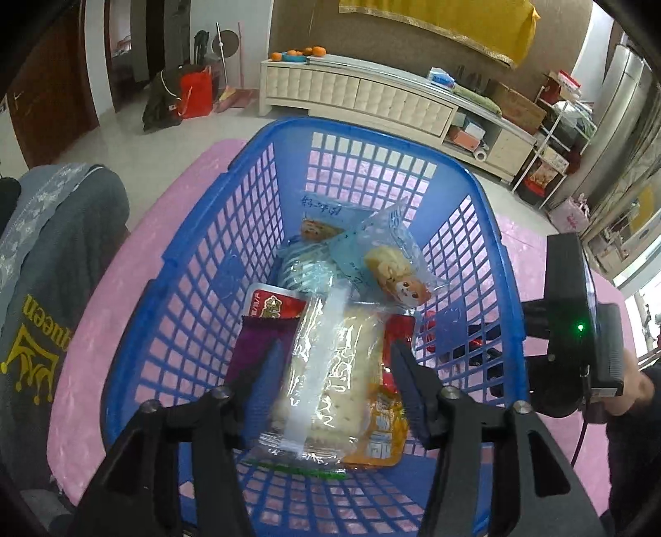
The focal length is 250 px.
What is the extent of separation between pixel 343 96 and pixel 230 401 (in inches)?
58.78

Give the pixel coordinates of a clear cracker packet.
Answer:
(326,397)

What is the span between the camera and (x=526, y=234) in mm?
363

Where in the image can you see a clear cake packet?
(393, 273)

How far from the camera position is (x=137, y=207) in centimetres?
82.2

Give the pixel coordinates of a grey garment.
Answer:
(50, 269)

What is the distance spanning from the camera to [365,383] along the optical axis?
15.8 centimetres

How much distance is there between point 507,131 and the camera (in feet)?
3.390

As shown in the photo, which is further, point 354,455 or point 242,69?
point 242,69

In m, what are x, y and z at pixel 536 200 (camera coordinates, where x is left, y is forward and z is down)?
(-1.378, 1.258, -0.533)

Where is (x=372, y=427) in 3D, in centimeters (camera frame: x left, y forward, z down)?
(-2.6, 15.0, 10.2)

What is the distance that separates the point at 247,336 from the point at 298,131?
0.536ft

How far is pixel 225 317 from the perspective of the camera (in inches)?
6.25

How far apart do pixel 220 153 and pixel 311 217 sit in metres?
0.246

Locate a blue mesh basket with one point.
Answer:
(372, 136)

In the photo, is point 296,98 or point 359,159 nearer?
point 359,159

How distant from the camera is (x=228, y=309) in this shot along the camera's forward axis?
6.34 inches

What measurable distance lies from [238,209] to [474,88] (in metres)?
1.754

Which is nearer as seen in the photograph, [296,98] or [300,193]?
[300,193]

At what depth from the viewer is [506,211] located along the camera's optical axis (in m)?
1.175

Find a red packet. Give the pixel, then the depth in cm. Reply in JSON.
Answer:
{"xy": [273, 308], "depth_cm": 18.9}

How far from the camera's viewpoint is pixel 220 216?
5.30 inches
